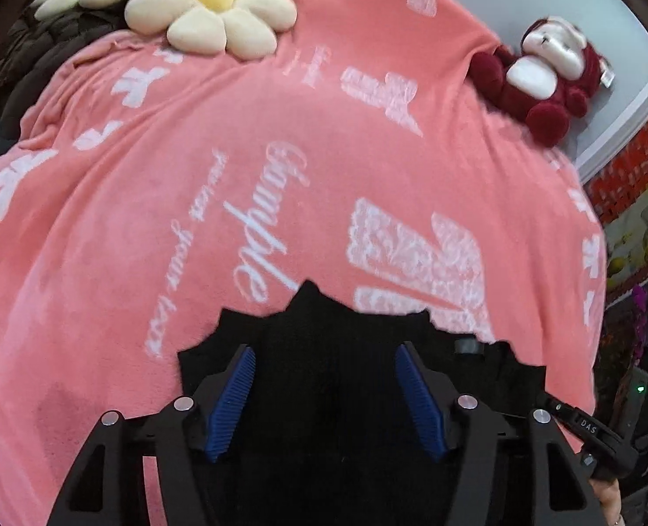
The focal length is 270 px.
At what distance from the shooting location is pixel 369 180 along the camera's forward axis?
0.309 meters

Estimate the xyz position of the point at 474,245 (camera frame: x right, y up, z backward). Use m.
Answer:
(0.216, 0.028, -0.348)

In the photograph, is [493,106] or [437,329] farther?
[493,106]

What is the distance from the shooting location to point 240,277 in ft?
0.592

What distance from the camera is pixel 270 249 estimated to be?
0.202m

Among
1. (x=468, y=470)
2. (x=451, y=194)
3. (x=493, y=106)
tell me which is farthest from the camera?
(x=493, y=106)

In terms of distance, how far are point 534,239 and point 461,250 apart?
0.330 metres

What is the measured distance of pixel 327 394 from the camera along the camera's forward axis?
143 mm

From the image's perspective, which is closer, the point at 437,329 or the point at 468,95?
the point at 437,329

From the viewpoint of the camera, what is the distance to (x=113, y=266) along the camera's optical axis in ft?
0.502

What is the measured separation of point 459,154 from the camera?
1.931 ft

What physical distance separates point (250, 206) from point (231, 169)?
0.055 metres

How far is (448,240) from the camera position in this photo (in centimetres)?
31.2

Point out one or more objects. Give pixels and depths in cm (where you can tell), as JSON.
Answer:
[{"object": "pink blanket", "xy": [150, 214], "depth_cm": 18.6}, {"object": "daisy-shaped cushion", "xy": [219, 17]}, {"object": "black garment", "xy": [347, 380], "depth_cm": 15.2}]

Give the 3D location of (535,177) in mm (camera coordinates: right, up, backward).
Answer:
(539, 231, -513)

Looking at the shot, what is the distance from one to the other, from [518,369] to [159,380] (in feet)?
1.069

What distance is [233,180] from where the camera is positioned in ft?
0.764

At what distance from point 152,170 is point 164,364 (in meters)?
0.185
